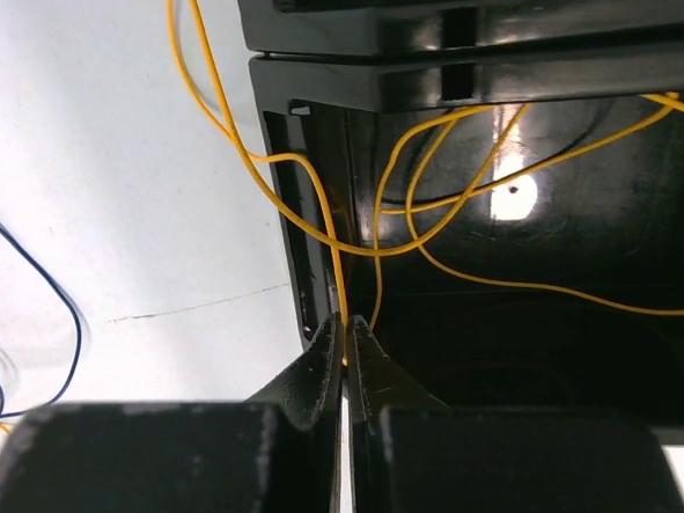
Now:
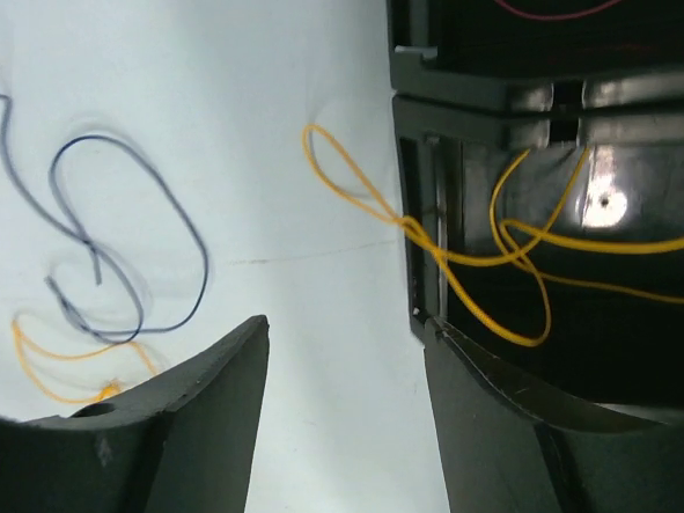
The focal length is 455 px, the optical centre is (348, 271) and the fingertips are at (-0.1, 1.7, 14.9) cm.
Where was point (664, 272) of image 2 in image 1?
[580, 266]
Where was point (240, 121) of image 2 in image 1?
[98, 151]
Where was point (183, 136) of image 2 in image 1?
[29, 175]
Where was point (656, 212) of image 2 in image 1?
[568, 199]
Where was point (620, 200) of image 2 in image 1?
[530, 187]
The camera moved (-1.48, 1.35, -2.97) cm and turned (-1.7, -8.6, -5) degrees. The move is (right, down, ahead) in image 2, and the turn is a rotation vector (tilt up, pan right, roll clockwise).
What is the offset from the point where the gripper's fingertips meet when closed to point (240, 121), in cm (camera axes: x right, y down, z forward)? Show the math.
Same point in image 1: (98, 151)
Lens distortion: small
Corrected for the turn = (98, 151) rotated by (1.7, 8.6, 5) degrees = (190, 127)
Parallax in x = 190 - 240 = -50 px
Pixels from centre = 190 - 348 = -158 px
Depth = (focal length * move right - pixels from centre * move ahead) / parallax = (455 * (-1.48) - (-158) * (-2.97)) / (-50) = (-673.4 - 469.26) / (-50) = -1142.66 / (-50) = 22.9 cm
Right of the camera = (x - centre x) * depth / focal length = (240 - 348) * 22.9 / 455 = -5.4 cm
Down from the camera = (y - centre y) * depth / focal length = (121 - 271) * 22.9 / 455 = -7.5 cm
Offset = (right, down, depth) - fingertips = (-5.4, -7.5, 22.9) - (-0.1, 1.7, 14.9) = (-5.3, -9.2, 8.0) cm
Between the fingers? no
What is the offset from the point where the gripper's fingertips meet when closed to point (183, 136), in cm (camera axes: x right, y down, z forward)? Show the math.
Same point in image 1: (29, 175)
Lens distortion: small
Corrected for the turn = (29, 175) rotated by (1.7, 8.6, 5) degrees = (129, 147)
Parallax in x = 129 - 183 = -54 px
Pixels from centre = 129 - 348 = -219 px
Depth = (focal length * move right - pixels from centre * move ahead) / parallax = (455 * (-1.48) - (-219) * (-2.97)) / (-54) = (-673.4 - 650.43) / (-54) = -1323.83 / (-54) = 24.5 cm
Right of the camera ~ -9.0 cm
Down from the camera ~ -7.4 cm
Offset = (right, down, depth) - fingertips = (-9.0, -7.4, 24.5) - (-0.1, 1.7, 14.9) = (-8.9, -9.1, 9.6) cm
Between the fingers? no
